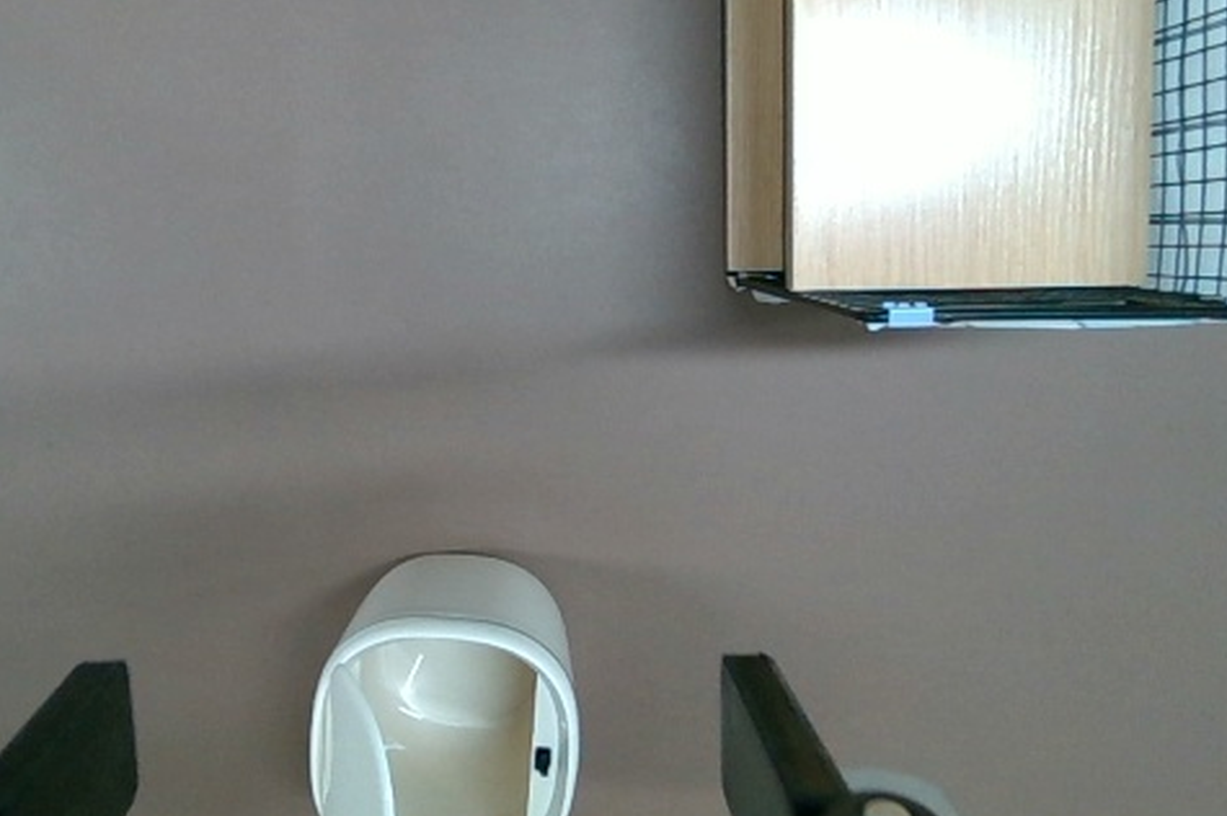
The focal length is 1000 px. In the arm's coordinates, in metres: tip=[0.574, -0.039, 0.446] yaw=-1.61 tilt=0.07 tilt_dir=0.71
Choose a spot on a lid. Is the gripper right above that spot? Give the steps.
Lid: pixel (360, 804)
Spot straight below the gripper: (526, 341)
Gap right in the image ≈ -0.077 m
Gap up in the image ≈ -0.204 m
Image right, in the arm's axes = (cos(yaw), sin(yaw)) = (cos(-1.61), sin(-1.61)) = (-0.039, -0.999)
Image up, in the arm's axes = (-sin(yaw), cos(yaw)) = (0.999, -0.039)
Move = gap right × image right + gap up × image up = -0.077 × (-0.039, -0.999) + (-0.204) × (0.999, -0.039) = (-0.201, 0.085) m
Goal = tip + move = (0.574, -0.039) + (-0.201, 0.085) = (0.373, 0.046) m
Length of the move = √((-0.201)² + 0.085²) = 0.218 m
Lined up (within 0.02 m)? 0.218 ≥ 0.02, so no
